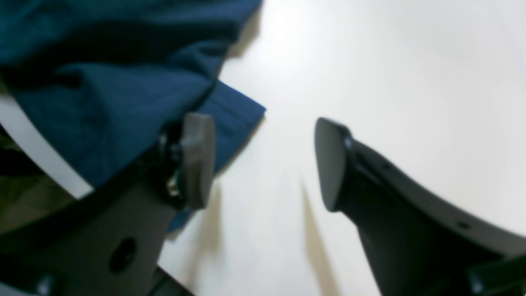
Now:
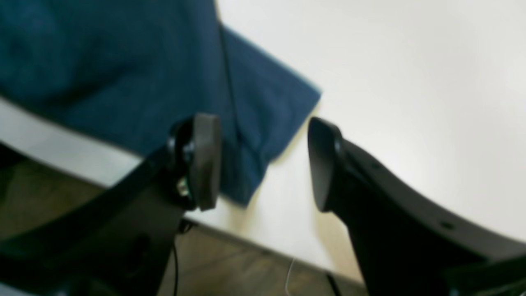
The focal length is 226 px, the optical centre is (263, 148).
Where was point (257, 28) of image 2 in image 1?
hidden
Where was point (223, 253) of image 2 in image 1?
out of view
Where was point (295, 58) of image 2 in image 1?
hidden
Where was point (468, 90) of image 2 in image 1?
out of view
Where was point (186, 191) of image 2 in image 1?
on the gripper
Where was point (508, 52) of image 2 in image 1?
out of view
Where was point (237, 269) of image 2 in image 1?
out of view
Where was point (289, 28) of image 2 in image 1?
hidden
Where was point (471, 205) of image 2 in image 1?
out of view
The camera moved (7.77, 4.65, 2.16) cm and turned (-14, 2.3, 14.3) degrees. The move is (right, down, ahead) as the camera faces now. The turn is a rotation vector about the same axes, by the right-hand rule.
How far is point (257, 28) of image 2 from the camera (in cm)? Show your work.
Match in image 1: hidden, so can't triangulate
Depth by eye ≈ 14.7 cm
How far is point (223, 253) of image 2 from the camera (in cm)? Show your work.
Match in image 1: out of view, so can't triangulate
Depth by eye ≈ 101.0 cm
